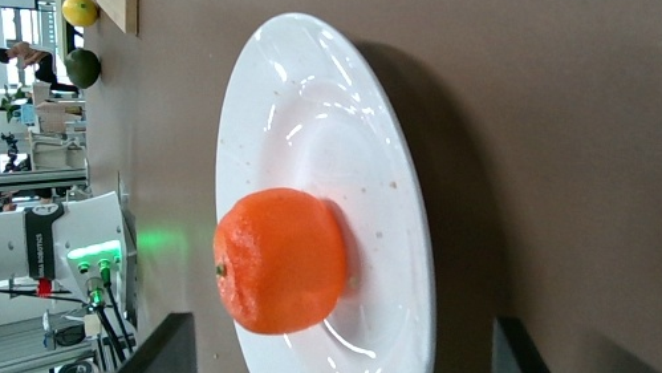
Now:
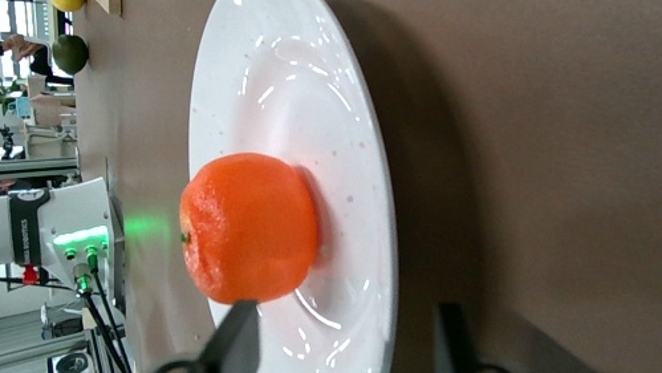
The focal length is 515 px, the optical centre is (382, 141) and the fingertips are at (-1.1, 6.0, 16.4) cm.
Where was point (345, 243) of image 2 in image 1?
[374, 276]
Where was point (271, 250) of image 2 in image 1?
[303, 283]
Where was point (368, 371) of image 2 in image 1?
out of view
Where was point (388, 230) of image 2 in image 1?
[425, 270]
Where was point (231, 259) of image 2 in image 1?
[267, 293]
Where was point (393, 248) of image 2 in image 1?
[431, 287]
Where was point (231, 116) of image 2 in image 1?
[258, 148]
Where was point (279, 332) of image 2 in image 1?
[309, 362]
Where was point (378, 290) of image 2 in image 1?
[413, 322]
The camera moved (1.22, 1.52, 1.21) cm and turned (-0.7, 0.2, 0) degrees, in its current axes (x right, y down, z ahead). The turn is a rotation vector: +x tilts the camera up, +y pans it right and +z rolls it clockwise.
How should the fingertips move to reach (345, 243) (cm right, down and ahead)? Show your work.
Match in image 1: (374, 276)
Lens distortion: small
Corrected for the turn = (374, 276) rotated by (0.7, -0.2, 0) degrees = (372, 269)
Disparity in x = 372 − 345 = 27 px
Pixels from centre = 372 − 382 = -10 px
Depth = (focal length × move right − pixels from centre × move ahead) / disparity = (515 × 1.22 − (-10) × 1.21) / 27 = (628.3 − (-12.1)) / 27 = 640.4 / 27 = 23.7 cm
Right of the camera = (x − centre x) × depth / focal length = (345 − 382) × 23.7 / 515 = -1.7 cm
Down from the camera = (y − centre y) × depth / focal length = (243 − 141) × 23.7 / 515 = 4.7 cm
From the fingertips = (right, down, depth) − fingertips = (-1.7, 4.7, 23.7) − (-1.1, 6.0, 16.4) = (-0.6, -1.3, 7.3) cm
Between the fingers? no
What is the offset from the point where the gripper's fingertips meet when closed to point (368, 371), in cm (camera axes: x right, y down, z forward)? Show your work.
Match in image 1: out of view, so can't triangulate
Depth by eye ≈ 18.7 cm
Right of the camera = (x − centre x) × depth / focal length = (368 − 382) × 18.7 / 515 = -0.5 cm
Down from the camera = (y − centre y) × depth / focal length = (371 − 141) × 18.7 / 515 = 8.4 cm
From the fingertips = (right, down, depth) − fingertips = (-0.5, 8.4, 18.7) − (-1.1, 6.0, 16.4) = (0.6, 2.4, 2.3) cm
Between the fingers? no
